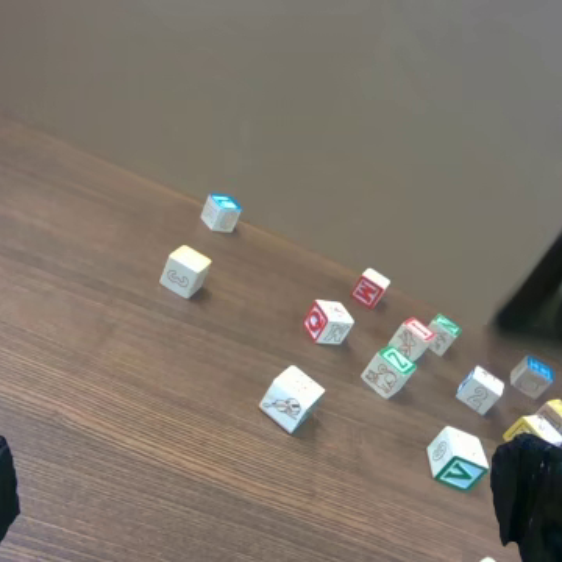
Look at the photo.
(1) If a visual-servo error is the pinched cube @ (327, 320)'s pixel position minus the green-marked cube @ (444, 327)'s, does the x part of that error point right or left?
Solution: Left.
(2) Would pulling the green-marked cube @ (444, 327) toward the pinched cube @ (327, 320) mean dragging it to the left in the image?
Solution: Yes.
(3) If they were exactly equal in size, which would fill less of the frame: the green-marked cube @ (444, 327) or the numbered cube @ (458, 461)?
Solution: The green-marked cube.
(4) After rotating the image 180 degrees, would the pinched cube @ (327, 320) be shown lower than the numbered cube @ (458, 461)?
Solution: Yes.
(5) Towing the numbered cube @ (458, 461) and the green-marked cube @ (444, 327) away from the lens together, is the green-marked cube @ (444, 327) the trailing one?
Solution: No.
